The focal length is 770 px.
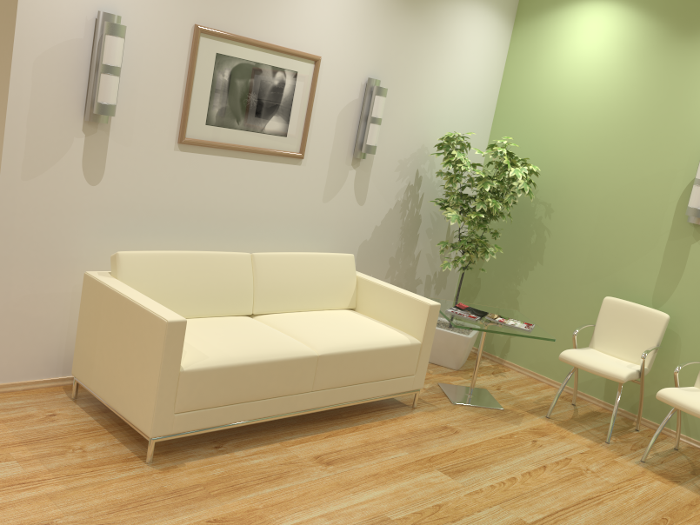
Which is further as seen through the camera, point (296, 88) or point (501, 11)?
point (501, 11)

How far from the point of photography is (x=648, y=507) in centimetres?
436

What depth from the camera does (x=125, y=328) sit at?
12.8ft

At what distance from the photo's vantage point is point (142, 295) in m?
3.96

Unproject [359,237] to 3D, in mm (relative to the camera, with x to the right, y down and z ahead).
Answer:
(73, -191, 5930)

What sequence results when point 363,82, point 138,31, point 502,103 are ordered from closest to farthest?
1. point 138,31
2. point 363,82
3. point 502,103

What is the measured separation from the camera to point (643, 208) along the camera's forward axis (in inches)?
227

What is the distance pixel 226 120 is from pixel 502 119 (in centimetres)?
280

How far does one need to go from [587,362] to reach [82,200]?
3444 millimetres

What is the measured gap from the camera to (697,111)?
18.0ft

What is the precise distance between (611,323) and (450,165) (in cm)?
168

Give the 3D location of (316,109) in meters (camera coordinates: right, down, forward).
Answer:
(-0.23, -1.05, 5.29)

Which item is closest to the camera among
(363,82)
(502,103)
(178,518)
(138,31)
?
(178,518)

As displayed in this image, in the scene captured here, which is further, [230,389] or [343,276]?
[343,276]

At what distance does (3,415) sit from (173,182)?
1618mm

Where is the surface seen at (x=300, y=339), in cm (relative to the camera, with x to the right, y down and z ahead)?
(-29, 45, 455)

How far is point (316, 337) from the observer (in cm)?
460

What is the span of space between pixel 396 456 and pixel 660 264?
2633 millimetres

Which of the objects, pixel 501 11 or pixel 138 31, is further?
pixel 501 11

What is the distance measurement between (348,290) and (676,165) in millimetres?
2553

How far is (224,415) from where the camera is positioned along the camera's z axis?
159 inches

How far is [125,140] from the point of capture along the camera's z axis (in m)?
4.38

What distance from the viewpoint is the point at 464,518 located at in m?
3.83
